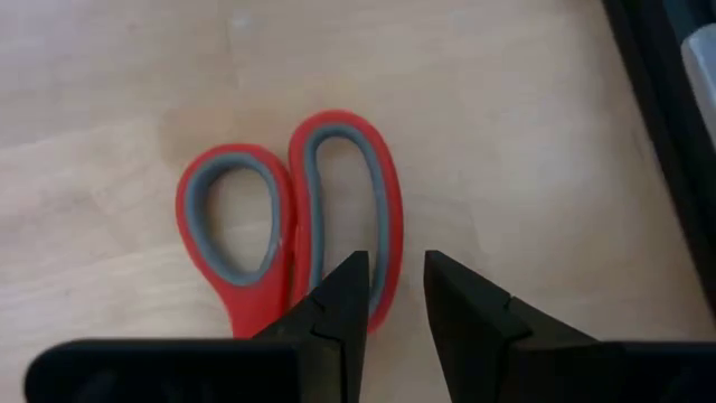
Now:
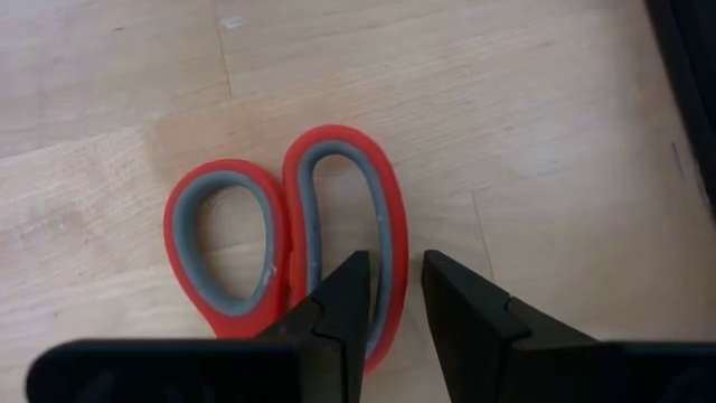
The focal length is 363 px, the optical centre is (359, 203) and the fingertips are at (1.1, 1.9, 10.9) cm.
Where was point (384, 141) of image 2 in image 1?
[380, 126]
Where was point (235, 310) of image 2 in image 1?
[244, 281]
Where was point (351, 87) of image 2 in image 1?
[349, 81]
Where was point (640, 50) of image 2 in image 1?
[600, 50]
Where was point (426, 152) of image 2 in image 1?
[418, 137]
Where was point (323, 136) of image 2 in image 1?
[327, 118]
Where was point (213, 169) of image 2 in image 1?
[222, 152]
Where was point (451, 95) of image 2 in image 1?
[439, 88]
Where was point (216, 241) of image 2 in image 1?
[225, 218]
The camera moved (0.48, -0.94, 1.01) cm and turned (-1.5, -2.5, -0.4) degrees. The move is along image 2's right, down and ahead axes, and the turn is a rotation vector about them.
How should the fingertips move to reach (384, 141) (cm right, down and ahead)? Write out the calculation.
Match in image 1: (380, 126)
Lens distortion: small
Without the rotation = (380, 126) rotated by (1.5, 2.5, 0.4) degrees = (397, 116)
Shift in y = 116 - 141 = -25 px
Pixels from centre = 116 - 203 = -87 px
Depth = (focal length * move down - pixels from centre * move ahead) / shift = (363 * (-0.94) - (-87) * 1.01) / (-25) = (-341.22 - (-87.87)) / (-25) = -253.35 / (-25) = 10.1 cm
Right of the camera = (x - centre x) * depth / focal length = (384 - 359) * 10.1 / 363 = 0.7 cm
Down from the camera = (y - centre y) * depth / focal length = (141 - 203) * 10.1 / 363 = -1.7 cm
Offset = (right, down, depth) - fingertips = (0.7, -1.7, 10.1) - (1.1, 1.9, 10.9) = (-0.4, -3.6, -0.8) cm
Would closing now pinch that exact spot? no
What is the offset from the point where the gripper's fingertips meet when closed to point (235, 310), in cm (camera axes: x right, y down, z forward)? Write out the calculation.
Match in image 1: (244, 281)
Lens distortion: small
Without the rotation = (244, 281) rotated by (1.5, 2.5, 0.4) degrees = (261, 269)
Shift in y = 269 - 310 = -41 px
Pixels from centre = 269 - 203 = 66 px
Depth = (focal length * move down - pixels from centre * move ahead) / shift = (363 * (-0.94) - 66 * 1.01) / (-41) = (-341.22 - 66.66) / (-41) = -407.88 / (-41) = 9.9 cm
Right of the camera = (x - centre x) * depth / focal length = (235 - 359) * 9.9 / 363 = -3.4 cm
Down from the camera = (y - centre y) * depth / focal length = (310 - 203) * 9.9 / 363 = 2.9 cm
Offset = (right, down, depth) - fingertips = (-3.4, 2.9, 9.9) - (1.1, 1.9, 10.9) = (-4.5, 1.0, -1.0) cm
Would closing now pinch that exact spot? maybe
